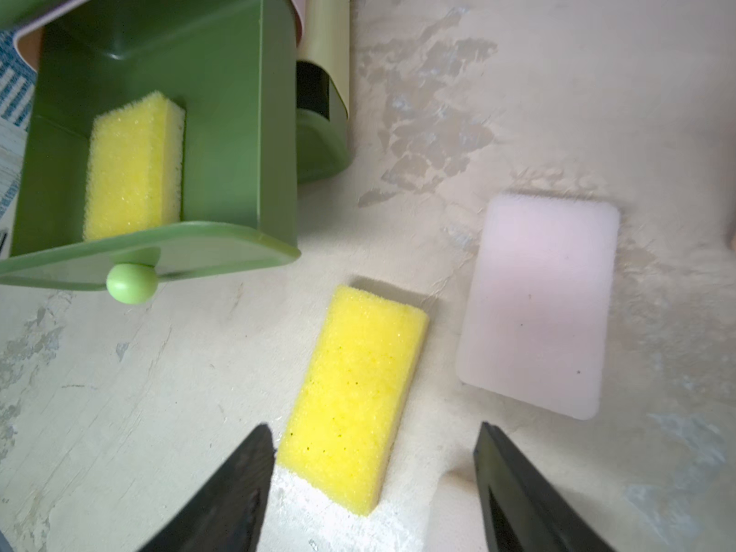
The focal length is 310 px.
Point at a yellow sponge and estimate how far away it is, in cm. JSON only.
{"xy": [336, 441], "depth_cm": 19.2}
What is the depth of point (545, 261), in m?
0.178
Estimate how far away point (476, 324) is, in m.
0.181
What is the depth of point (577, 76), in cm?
23.3
